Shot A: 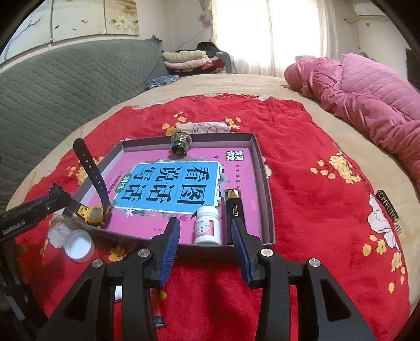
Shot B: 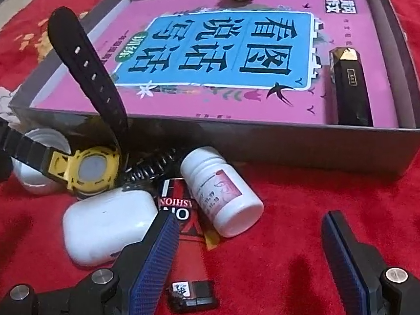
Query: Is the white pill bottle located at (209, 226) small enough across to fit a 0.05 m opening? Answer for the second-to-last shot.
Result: yes
